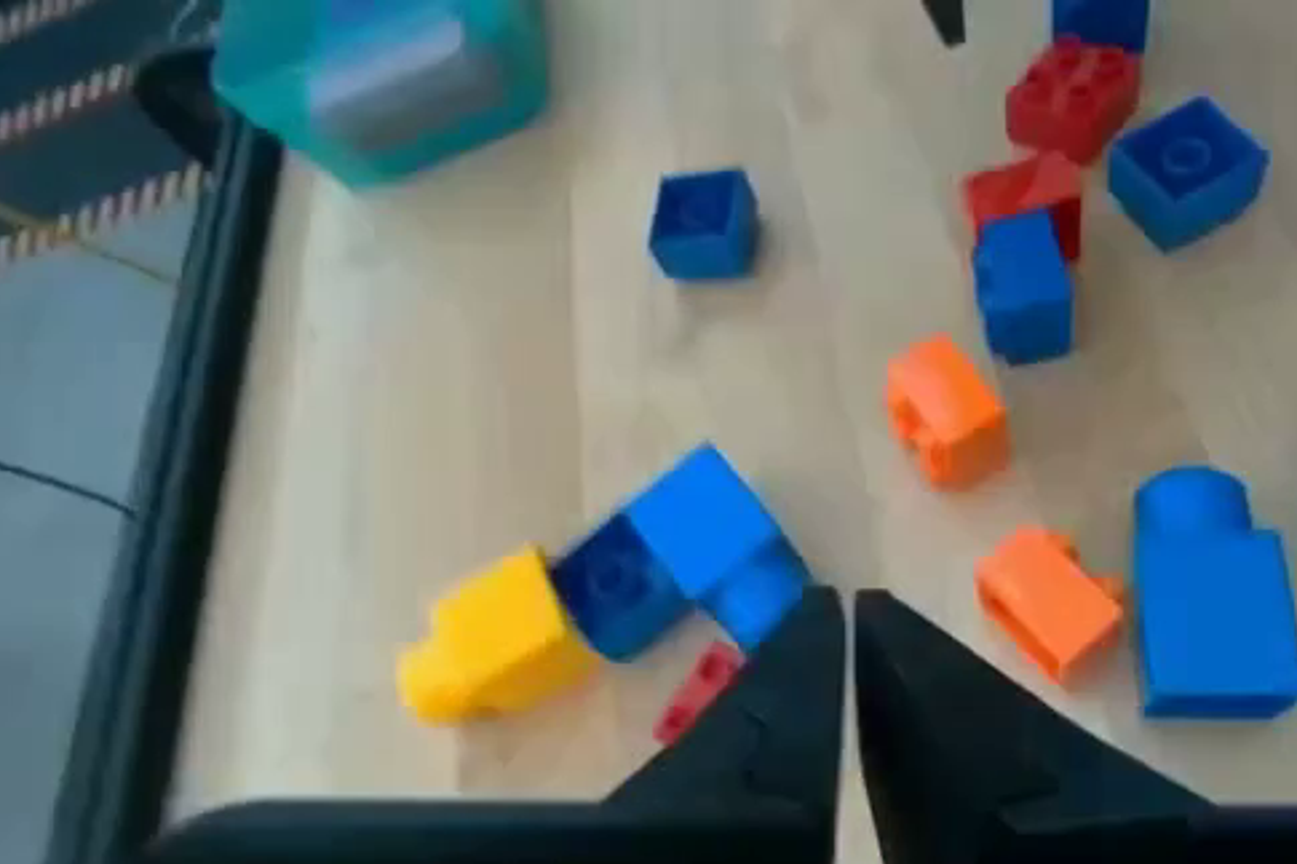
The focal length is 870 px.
<question>Which direction, left or right, would a camera pan that heads away from the orange brick at x=939, y=399?</question>
<answer>Left</answer>
<question>To touch the orange brick at x=939, y=399 and then the blue brick at x=1191, y=161, should the gripper travel to the right or left?</question>
<answer>Right</answer>
<question>To crop the blue brick at x=1191, y=161 out of the photo while keeping the orange brick at x=939, y=399, which edge should you trim from: top or bottom?</question>
<answer>Top</answer>
<question>If the image were cropped to keep only x >= width / 2, would the blue brick at x=1191, y=161 be cut out?</question>
<answer>No</answer>
